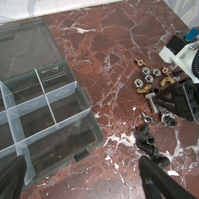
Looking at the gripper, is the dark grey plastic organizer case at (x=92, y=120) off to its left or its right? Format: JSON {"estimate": "right"}
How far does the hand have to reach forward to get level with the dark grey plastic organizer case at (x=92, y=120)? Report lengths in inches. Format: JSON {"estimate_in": 5.2}
